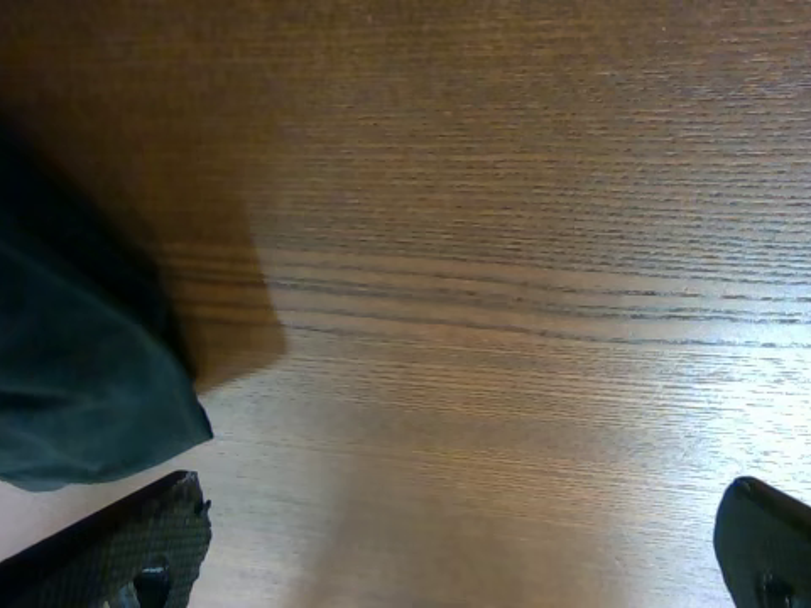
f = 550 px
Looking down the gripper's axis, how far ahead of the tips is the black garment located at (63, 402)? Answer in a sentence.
The forward distance from the fingertips along the approach axis to the black garment located at (63, 402) is 10.2 centimeters.
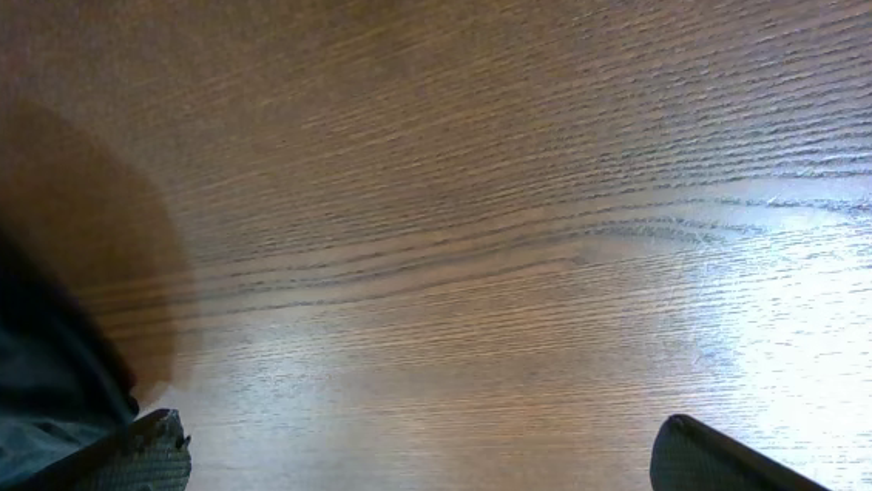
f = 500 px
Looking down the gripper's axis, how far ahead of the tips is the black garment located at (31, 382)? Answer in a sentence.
The forward distance from the fingertips along the approach axis to the black garment located at (31, 382) is 14.7 centimeters.
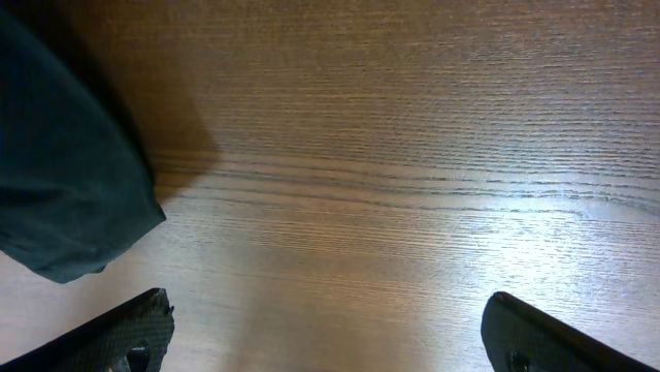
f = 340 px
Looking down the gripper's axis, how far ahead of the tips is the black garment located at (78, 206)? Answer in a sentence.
The forward distance from the fingertips along the approach axis to the black garment located at (78, 206) is 11.2 centimeters.
